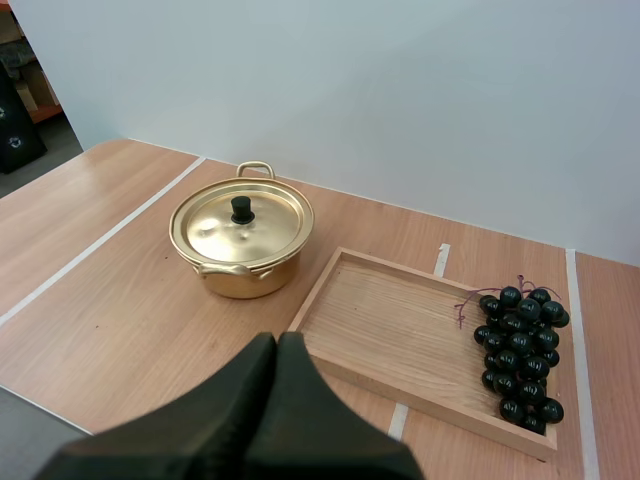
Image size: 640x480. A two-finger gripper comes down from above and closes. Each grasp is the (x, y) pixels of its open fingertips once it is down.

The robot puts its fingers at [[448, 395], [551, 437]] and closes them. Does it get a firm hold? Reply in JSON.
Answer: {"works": false, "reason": "slips"}

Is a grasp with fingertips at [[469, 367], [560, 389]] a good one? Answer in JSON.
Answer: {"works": true}

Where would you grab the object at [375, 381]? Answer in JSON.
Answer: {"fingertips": [[467, 339], [563, 377]]}

